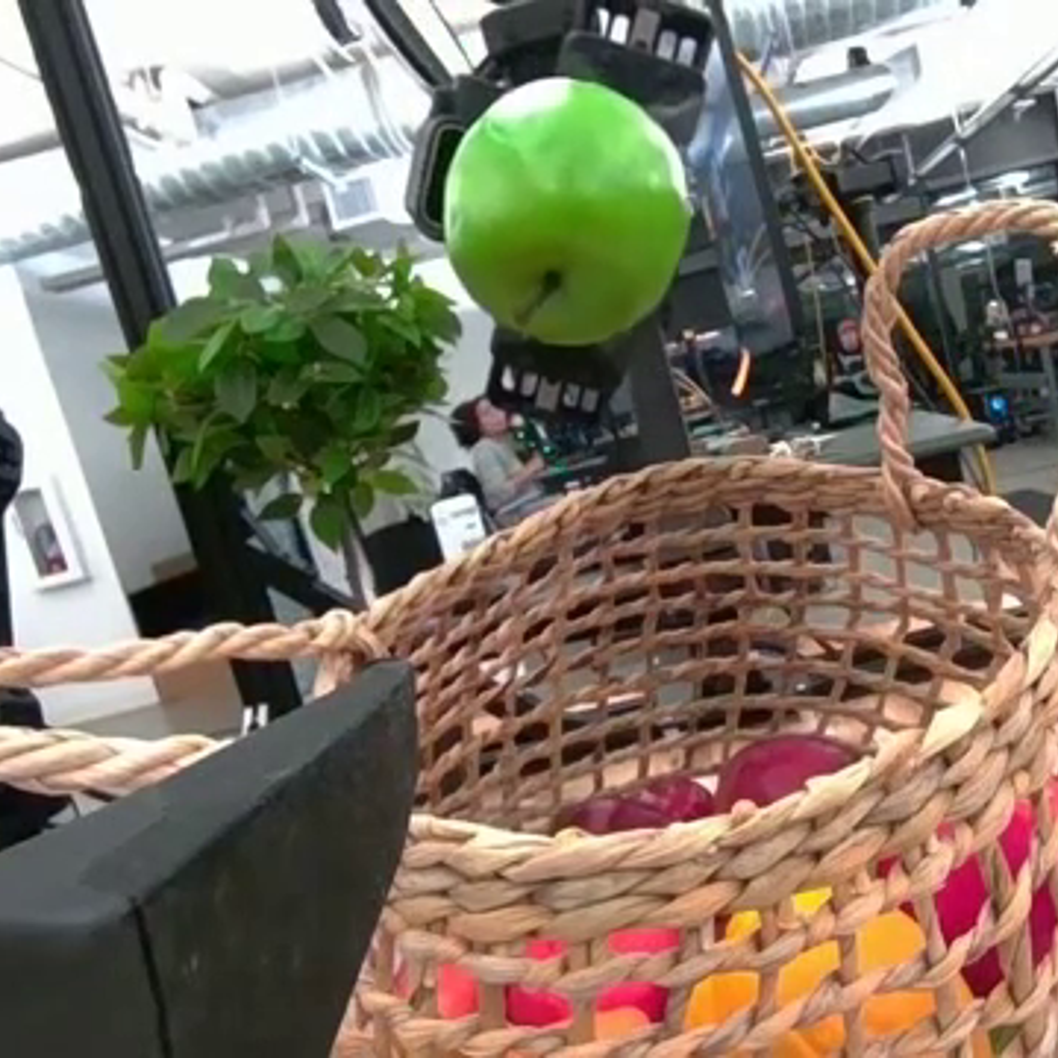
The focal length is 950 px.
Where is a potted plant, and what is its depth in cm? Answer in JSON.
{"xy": [277, 383], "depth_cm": 57.6}
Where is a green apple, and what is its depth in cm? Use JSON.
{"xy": [565, 186], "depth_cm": 31.7}
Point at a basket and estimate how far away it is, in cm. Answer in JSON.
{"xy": [733, 601], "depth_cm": 47.0}
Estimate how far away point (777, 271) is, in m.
1.084
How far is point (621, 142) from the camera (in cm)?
32.4
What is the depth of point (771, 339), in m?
1.181
